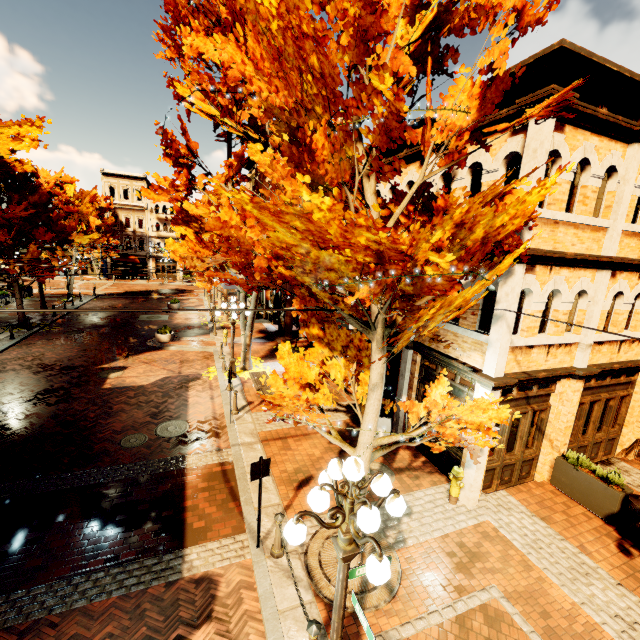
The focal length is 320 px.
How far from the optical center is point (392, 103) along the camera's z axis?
9.80 ft

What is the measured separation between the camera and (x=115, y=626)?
5.05 meters

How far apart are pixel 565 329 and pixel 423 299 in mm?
5456

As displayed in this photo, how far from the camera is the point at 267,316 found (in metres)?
26.4

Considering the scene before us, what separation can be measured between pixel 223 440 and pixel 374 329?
23.6 feet

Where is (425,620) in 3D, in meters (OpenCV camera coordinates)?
(1.76, 5.00, 5.33)

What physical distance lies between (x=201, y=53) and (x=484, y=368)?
12037 millimetres

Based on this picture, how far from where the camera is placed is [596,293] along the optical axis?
7848 mm

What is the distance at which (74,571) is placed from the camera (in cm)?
584

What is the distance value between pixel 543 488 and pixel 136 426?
12.3m

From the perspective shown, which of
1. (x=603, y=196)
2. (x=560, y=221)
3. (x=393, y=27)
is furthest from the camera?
(x=603, y=196)

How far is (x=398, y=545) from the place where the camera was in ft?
21.9

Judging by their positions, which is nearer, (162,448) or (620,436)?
(162,448)

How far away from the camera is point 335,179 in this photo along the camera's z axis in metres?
3.85

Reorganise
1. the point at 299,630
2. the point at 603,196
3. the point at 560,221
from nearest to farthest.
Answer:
the point at 299,630 < the point at 560,221 < the point at 603,196

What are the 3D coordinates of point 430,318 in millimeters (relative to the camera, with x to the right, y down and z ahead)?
(1534, -21, 4441)

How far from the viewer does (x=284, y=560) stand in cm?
618

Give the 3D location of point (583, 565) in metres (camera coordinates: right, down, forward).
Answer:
(5.37, 5.00, 6.52)

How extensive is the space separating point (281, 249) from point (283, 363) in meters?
1.88

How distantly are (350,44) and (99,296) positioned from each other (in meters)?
36.2

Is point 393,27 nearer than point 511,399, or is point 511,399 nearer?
point 393,27

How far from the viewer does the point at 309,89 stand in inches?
145

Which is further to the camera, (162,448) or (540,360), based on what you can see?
(162,448)
